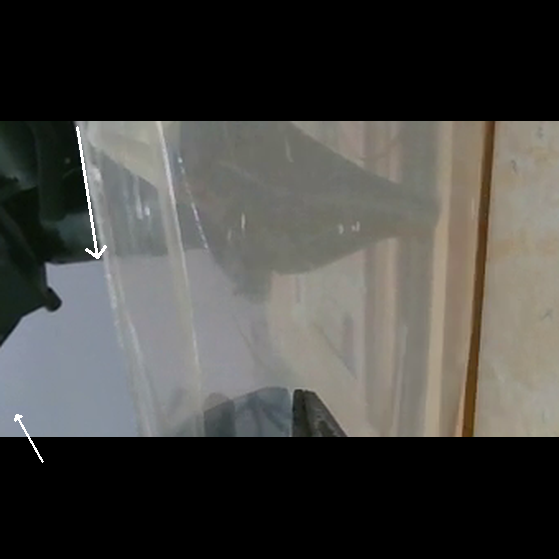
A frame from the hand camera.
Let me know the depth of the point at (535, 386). ~338 millimeters
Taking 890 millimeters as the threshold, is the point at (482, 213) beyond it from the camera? No
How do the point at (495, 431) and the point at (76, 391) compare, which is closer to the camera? The point at (495, 431)
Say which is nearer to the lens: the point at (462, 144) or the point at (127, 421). The point at (462, 144)
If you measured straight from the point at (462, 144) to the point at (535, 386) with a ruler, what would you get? ~126 millimeters
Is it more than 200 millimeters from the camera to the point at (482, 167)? Yes
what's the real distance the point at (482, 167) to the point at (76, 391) ~660 millimeters
